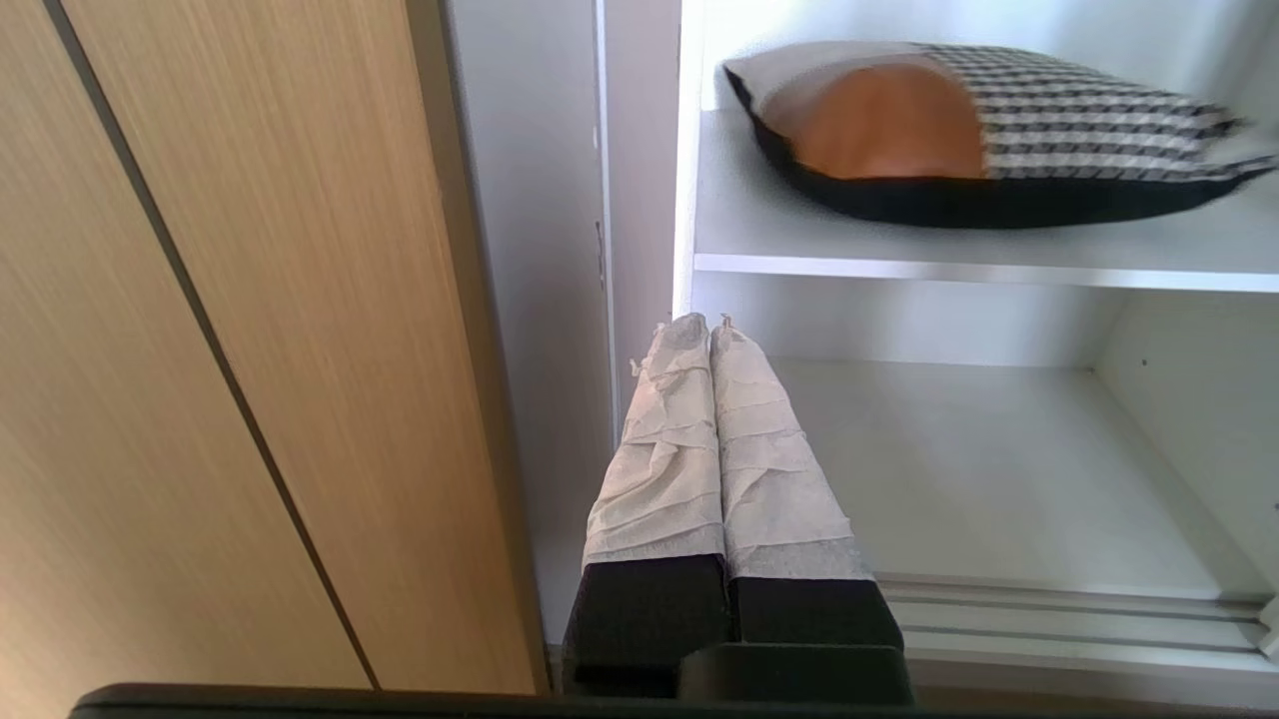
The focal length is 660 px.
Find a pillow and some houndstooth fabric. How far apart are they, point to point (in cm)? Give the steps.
Pillow: pixel (934, 136), depth ≈ 51.7 cm
Houndstooth fabric: pixel (1081, 126), depth ≈ 53.9 cm
Gap in the image plane ≈ 13.3 cm
Depth gap = 53.9 − 51.7 = 2.2 cm
Distance = √(gap in the image plane² + depth gap²) = √(13.3² + 2.2²) = 13.5 cm
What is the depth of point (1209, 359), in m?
0.87
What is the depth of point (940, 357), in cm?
113.2
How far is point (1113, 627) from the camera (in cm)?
77.1
